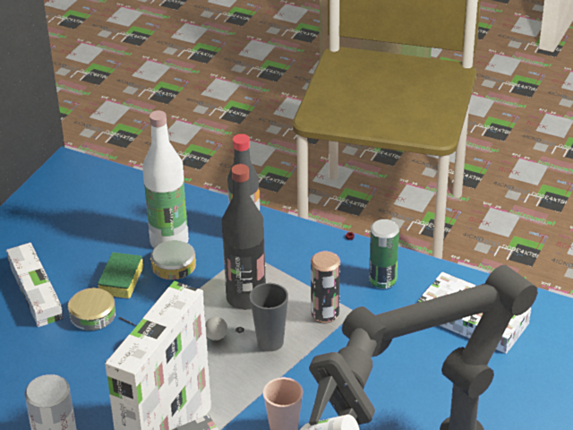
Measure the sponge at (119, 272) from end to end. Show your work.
True size ≈ 6.8 cm
Opposite edges: (105, 266), (136, 280)
Apparent size = √((136 − 105)² + (280 − 266)²) = 34 px
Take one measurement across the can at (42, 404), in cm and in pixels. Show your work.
True size ≈ 7.3 cm
Opposite edges: (26, 407), (71, 400)
Apparent size = √((71 − 26)² + (407 − 400)²) = 46 px
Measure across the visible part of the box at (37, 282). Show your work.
True size ≈ 5.2 cm
Opposite edges: (22, 290), (47, 278)
Apparent size = √((47 − 22)² + (290 − 278)²) = 28 px
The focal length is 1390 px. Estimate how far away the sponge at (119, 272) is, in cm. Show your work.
Distance = focal length × true size ÷ apparent size = 1390 × 6.8 ÷ 34 = 278.0 cm
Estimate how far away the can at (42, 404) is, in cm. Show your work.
Distance = focal length × true size ÷ apparent size = 1390 × 7.3 ÷ 46 = 220.6 cm
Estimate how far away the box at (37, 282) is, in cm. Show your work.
Distance = focal length × true size ÷ apparent size = 1390 × 5.2 ÷ 28 = 258.1 cm
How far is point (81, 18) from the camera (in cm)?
497.5
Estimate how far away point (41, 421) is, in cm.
229.1
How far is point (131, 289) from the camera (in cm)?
262.5
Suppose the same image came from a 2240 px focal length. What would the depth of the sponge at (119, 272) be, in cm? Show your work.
Distance = focal length × true size ÷ apparent size = 2240 × 6.8 ÷ 34 = 448.0 cm
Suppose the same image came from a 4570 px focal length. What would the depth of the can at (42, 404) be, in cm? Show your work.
Distance = focal length × true size ÷ apparent size = 4570 × 7.3 ÷ 46 = 725.2 cm
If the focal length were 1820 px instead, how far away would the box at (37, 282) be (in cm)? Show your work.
Distance = focal length × true size ÷ apparent size = 1820 × 5.2 ÷ 28 = 338.0 cm
